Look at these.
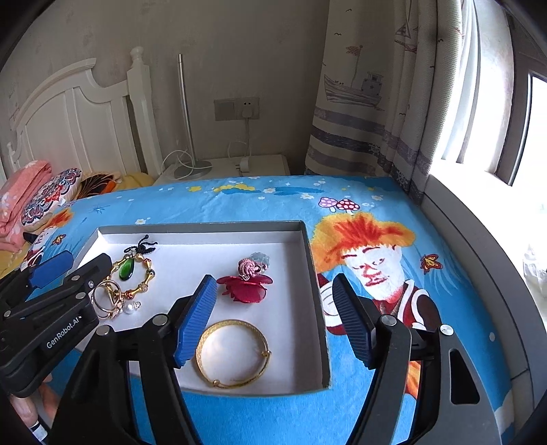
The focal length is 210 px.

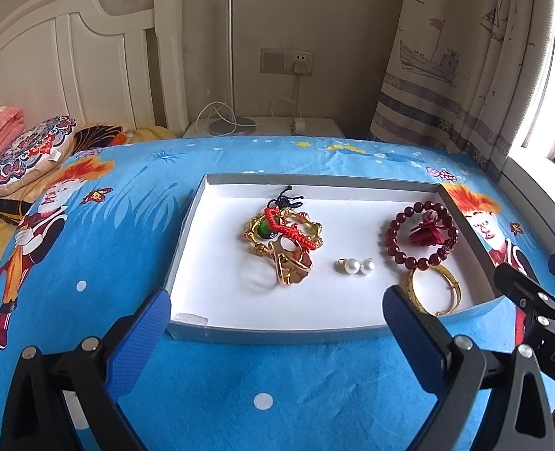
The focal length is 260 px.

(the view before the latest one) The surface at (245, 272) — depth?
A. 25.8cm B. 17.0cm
B

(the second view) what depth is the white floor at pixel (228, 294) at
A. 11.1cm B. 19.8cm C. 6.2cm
B

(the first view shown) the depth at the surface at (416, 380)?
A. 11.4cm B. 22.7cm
A

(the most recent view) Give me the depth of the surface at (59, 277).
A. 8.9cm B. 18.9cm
B

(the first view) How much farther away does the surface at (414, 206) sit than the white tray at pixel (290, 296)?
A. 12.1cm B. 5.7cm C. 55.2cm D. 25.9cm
A

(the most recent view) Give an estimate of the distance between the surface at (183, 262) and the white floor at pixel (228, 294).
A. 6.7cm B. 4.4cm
B

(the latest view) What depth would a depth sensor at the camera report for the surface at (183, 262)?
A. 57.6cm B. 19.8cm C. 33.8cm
B

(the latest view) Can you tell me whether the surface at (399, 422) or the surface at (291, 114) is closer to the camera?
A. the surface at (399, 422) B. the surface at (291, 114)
A

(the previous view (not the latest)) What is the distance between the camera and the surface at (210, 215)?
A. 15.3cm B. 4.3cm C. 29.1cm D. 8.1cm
C

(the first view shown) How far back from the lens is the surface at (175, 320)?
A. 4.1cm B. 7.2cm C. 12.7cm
B

